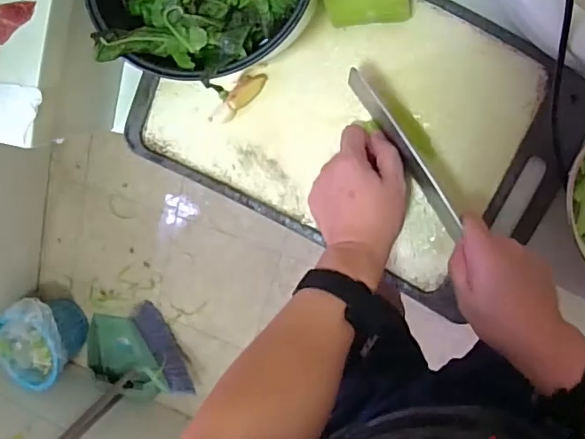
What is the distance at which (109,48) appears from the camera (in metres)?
0.444

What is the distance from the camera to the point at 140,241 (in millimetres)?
1434

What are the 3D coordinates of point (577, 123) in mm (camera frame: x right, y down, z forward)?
(271, -105, 466)

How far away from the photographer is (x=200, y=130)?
22.20 inches

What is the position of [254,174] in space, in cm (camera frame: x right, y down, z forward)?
(-3.9, -4.7, 56.6)

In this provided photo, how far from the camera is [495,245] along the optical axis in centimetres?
42.2

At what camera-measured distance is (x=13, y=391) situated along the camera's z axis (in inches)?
51.45

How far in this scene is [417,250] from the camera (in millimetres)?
537

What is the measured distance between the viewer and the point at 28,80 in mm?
442

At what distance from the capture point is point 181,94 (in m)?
0.562

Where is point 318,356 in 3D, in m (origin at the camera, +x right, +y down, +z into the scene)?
(0.019, 0.097, 0.382)

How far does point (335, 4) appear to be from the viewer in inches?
18.73
